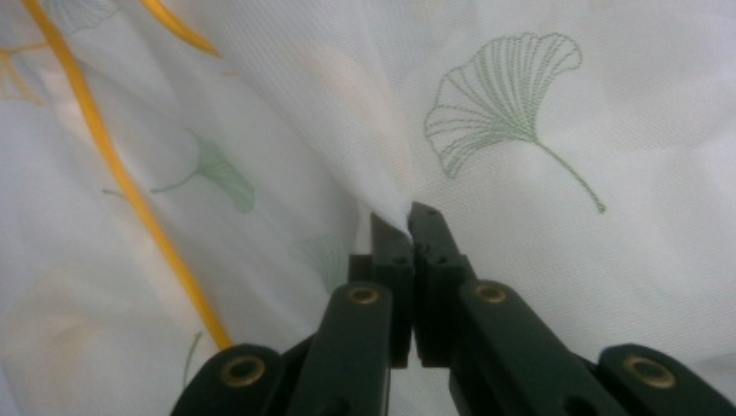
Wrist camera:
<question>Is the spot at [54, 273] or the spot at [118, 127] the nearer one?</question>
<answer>spot at [54, 273]</answer>
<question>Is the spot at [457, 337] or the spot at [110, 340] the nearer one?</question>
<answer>spot at [457, 337]</answer>
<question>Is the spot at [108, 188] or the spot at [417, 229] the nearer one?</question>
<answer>spot at [417, 229]</answer>
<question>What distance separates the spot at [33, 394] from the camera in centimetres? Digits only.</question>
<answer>14.6</answer>
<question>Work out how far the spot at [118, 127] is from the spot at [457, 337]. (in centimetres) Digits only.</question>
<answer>19.0</answer>
